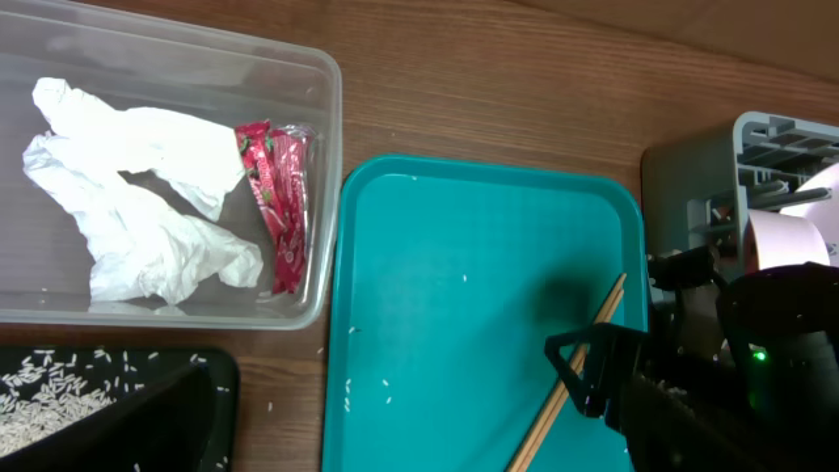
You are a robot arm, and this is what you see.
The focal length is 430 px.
Question: Left/right offset of the teal tray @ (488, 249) with respect to the end effector?
Answer: 0.063 m right

Question: If the end effector travels 0.2 m straight along where it's pointed, does it stop short of the teal tray?
Answer: Yes

